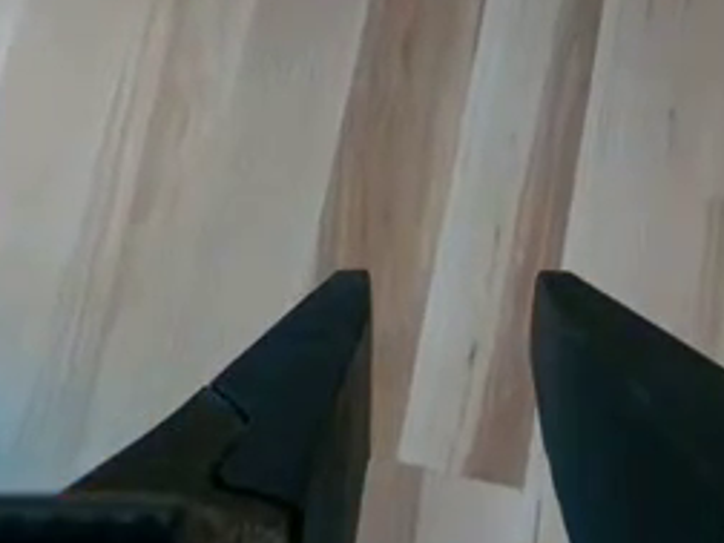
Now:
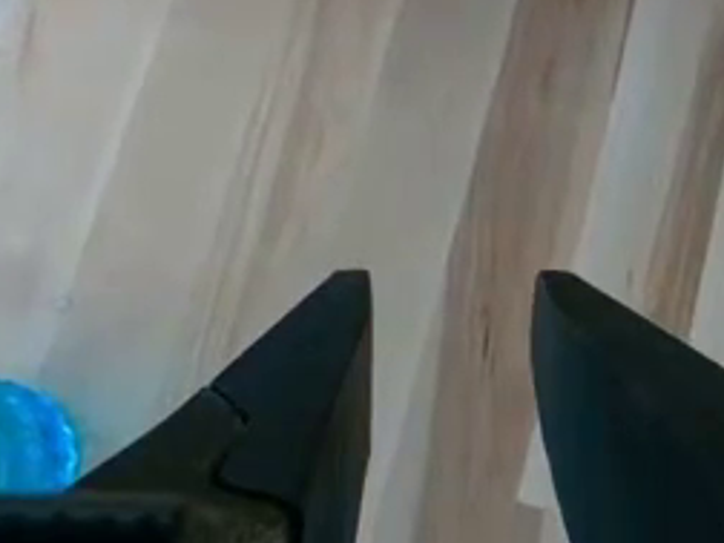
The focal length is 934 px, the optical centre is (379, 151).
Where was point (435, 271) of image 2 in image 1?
[306, 241]
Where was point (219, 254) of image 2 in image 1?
[89, 238]
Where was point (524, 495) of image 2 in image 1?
[404, 454]
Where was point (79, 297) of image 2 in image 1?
out of view
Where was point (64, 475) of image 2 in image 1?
out of view
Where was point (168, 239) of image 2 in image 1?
[35, 227]
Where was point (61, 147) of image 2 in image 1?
out of view
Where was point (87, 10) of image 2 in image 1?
out of view
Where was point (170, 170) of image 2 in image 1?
[34, 157]
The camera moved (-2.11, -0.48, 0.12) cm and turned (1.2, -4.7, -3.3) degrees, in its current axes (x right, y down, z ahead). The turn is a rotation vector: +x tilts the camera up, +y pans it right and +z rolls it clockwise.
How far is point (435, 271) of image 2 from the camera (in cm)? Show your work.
In image 1: (306, 241)
Lens distortion: small
With the camera's turn undone = (306, 241) rotated by (-1.2, 4.7, 3.3) degrees = (377, 258)
Disparity in x = 377 − 435 = -58 px
Pixels from centre = 377 − 379 = -2 px
Depth = (focal length × move right − pixels from centre × move ahead) ÷ disparity = (934 × (-2.11) − (-2) × 0.12) ÷ (-58) = (-1970.74 − (-0.24)) ÷ (-58) = -1970.5 ÷ (-58) = 34.0 cm
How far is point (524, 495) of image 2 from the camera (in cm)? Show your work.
In image 1: (404, 454)
Lens distortion: small
With the camera's turn undone = (404, 454) rotated by (-1.2, 4.7, 3.3) degrees = (463, 480)
Disparity in x = 463 − 524 = -61 px
Pixels from centre = 463 − 379 = 84 px
Depth = (focal length × move right − pixels from centre × move ahead) ÷ disparity = (934 × (-2.11) − 84 × 0.12) ÷ (-61) = (-1970.74 − 10.08) ÷ (-61) = -1980.82 ÷ (-61) = 32.5 cm
